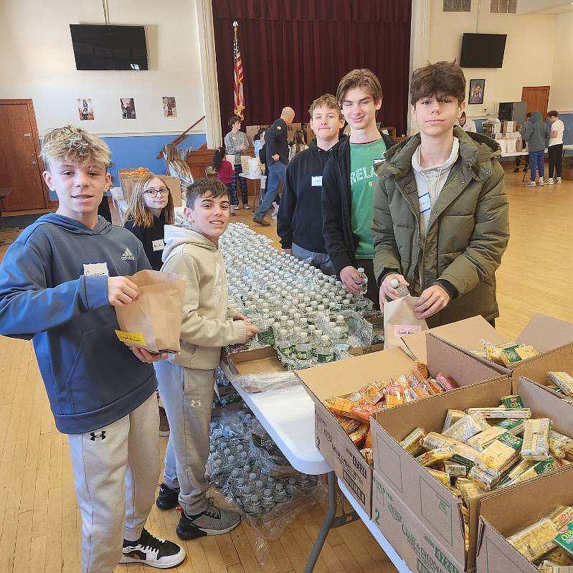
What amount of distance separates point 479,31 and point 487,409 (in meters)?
15.0

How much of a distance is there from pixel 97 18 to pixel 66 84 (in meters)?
1.52

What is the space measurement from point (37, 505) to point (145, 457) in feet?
3.30

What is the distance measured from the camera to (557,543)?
0.76 m

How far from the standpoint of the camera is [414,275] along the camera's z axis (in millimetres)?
1948

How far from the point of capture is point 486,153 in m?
1.79

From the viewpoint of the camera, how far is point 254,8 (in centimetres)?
1153

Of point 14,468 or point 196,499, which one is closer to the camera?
point 196,499

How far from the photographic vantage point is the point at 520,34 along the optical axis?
1387 cm

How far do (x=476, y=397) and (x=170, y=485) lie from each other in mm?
1670

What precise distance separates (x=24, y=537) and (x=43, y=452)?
0.63 m

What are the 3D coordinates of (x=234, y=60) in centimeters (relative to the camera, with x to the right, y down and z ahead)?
(-123, -537, 1164)

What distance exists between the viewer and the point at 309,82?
41.3ft

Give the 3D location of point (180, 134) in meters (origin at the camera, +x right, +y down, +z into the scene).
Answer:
(-2.43, -3.48, 11.20)

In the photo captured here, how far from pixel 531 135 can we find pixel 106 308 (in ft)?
38.0

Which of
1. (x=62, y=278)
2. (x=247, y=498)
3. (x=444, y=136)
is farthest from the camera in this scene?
(x=247, y=498)

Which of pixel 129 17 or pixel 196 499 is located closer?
pixel 196 499

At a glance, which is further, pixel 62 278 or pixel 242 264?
pixel 242 264

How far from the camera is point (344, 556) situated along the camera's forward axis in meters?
1.97

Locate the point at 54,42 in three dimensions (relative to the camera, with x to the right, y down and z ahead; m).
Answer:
(-4.77, -5.01, 10.06)

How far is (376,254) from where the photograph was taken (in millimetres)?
2041

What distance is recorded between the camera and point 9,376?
3.63 metres

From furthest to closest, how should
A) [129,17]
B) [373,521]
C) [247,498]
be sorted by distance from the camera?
[129,17] > [247,498] > [373,521]
